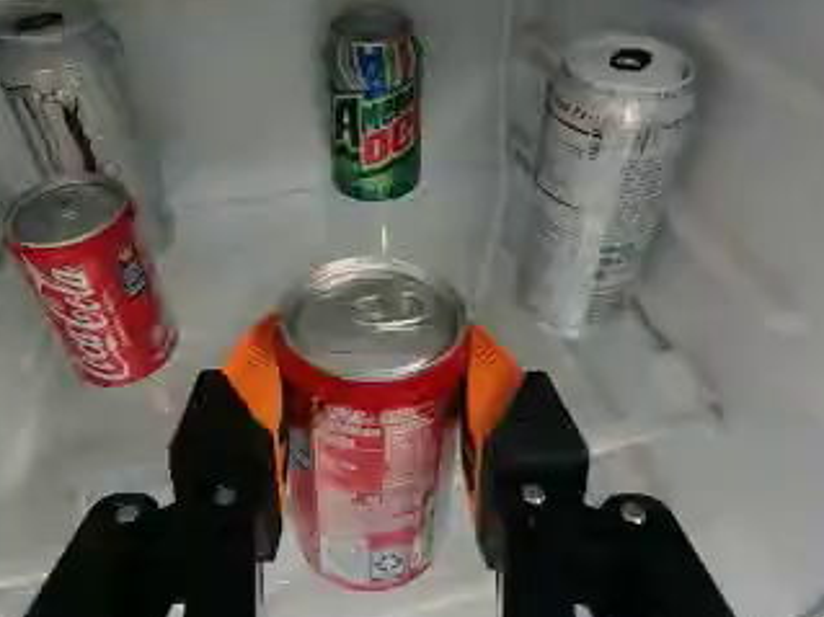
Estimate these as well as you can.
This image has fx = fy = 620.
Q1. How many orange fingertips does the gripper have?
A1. The gripper has two orange fingertips.

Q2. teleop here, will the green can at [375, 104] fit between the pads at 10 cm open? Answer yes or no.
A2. yes

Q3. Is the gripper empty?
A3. No, it is holding something between its fingers.

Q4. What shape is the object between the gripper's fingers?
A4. A cylinder

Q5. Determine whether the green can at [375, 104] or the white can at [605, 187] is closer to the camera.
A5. the white can

